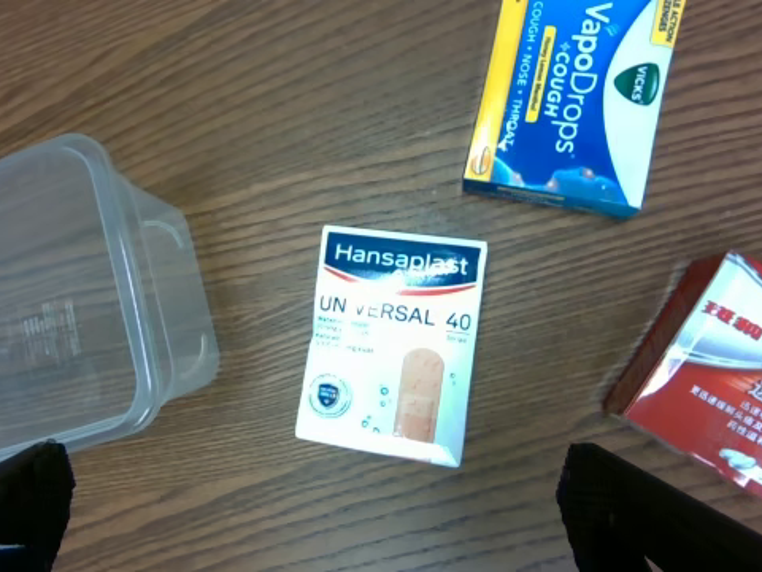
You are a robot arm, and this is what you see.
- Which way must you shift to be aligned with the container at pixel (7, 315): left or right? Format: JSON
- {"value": "left"}
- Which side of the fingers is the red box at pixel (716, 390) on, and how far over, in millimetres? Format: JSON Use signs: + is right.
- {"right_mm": 174}
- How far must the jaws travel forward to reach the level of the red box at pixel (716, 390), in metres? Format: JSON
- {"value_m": 0.109}
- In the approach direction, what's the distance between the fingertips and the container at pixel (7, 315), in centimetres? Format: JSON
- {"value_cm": 22.9}
